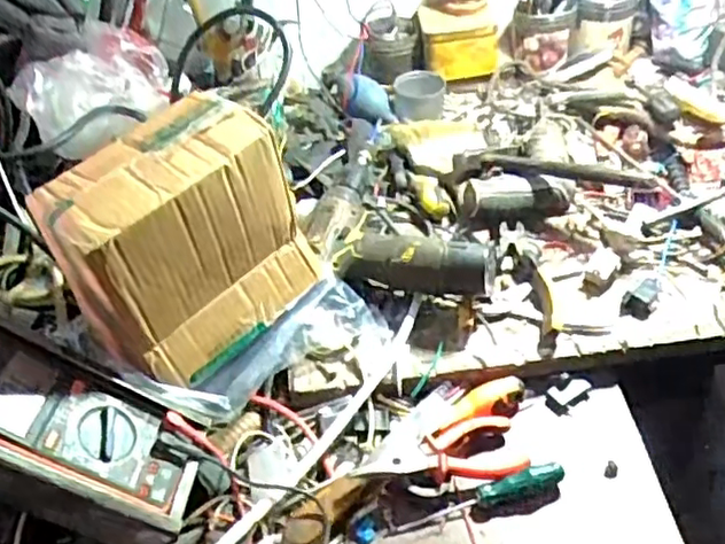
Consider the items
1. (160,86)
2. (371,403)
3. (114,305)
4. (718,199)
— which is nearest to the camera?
(114,305)

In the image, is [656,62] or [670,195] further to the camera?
[656,62]

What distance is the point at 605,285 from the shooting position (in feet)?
2.243

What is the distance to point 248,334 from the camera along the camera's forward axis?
0.613 meters

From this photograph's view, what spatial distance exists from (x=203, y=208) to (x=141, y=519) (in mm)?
225

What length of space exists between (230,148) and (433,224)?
0.311 m

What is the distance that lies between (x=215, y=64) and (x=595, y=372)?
634 millimetres

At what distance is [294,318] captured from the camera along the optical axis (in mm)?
642

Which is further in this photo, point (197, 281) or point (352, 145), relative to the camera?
point (352, 145)

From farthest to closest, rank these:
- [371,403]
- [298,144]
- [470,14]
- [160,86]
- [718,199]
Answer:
[470,14]
[298,144]
[160,86]
[718,199]
[371,403]

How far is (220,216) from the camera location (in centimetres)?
55.6

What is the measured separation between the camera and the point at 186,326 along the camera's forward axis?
0.575m

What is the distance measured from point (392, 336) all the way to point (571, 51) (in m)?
0.618

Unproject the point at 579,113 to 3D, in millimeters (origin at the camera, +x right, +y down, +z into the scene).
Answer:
(270, -198, 901)

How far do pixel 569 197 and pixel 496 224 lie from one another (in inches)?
3.87

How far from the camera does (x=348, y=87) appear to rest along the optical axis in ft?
3.275

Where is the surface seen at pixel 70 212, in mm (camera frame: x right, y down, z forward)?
(-201, -41, 499)

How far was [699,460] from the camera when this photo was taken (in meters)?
1.303

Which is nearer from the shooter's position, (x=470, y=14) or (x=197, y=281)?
(x=197, y=281)

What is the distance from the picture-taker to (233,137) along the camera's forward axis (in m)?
0.545

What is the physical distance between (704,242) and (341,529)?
440 millimetres

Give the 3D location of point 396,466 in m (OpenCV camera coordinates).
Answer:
(0.026, 0.147, 0.549)

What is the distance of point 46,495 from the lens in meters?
0.496
